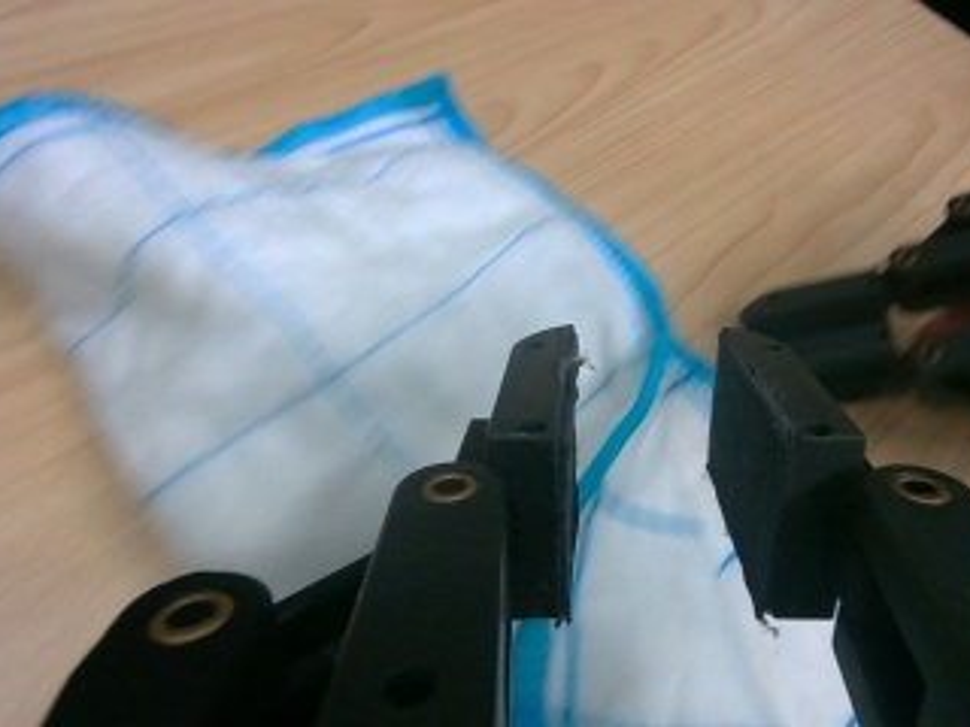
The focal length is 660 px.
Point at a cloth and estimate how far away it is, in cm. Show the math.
Location: (292, 292)
Edges: (188, 563), (645, 271)
Apparent size = sqrt((645 - 188)**2 + (563 - 271)**2) = 542 px
True size ~ 14.3 cm
Distance = focal length * true size / apparent size = 660 * 14.3 / 542 = 17.4 cm
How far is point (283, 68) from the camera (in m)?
0.226
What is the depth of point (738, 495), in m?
0.092
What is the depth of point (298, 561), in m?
0.132
